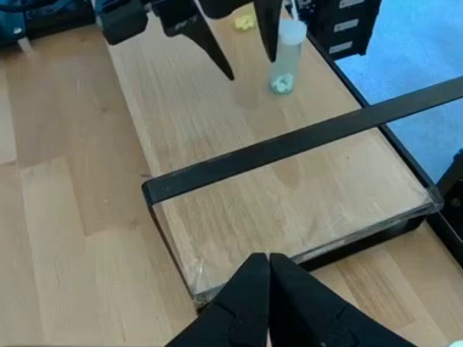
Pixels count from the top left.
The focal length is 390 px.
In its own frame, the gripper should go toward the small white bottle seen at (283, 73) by 0.035 m to the right and 0.046 m up.
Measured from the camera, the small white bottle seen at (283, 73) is 0.351 m away.
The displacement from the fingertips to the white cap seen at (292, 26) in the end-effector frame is 0.038 m to the right, 0.084 m up and 0.256 m forward.
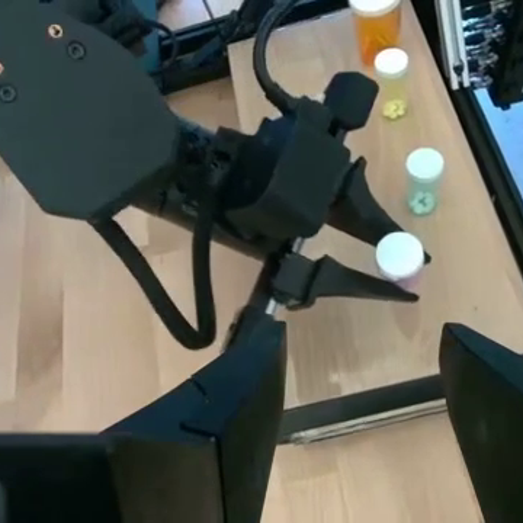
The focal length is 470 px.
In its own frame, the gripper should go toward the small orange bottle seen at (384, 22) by 0.043 m to the right and 0.117 m up.
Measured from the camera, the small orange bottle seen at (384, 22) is 0.415 m away.
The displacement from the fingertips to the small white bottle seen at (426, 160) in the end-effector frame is 0.064 m to the right, 0.011 m up and 0.250 m forward.
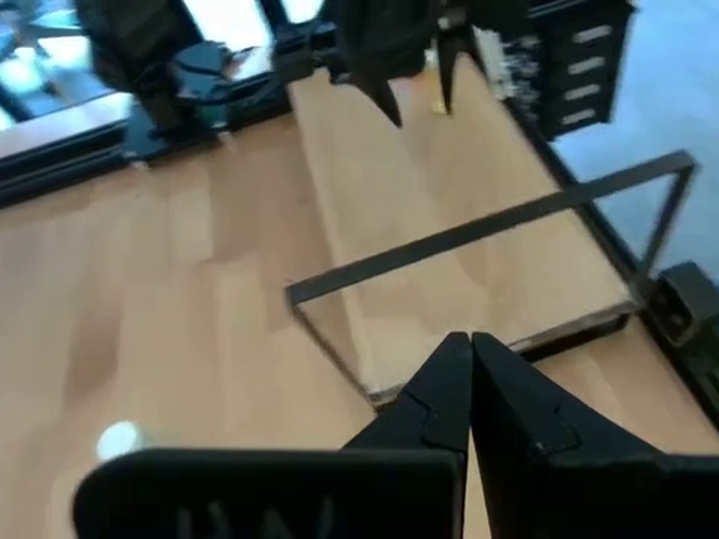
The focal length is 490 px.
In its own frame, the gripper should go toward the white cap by 0.215 m to the left and 0.156 m down.
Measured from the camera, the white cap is 0.317 m away.
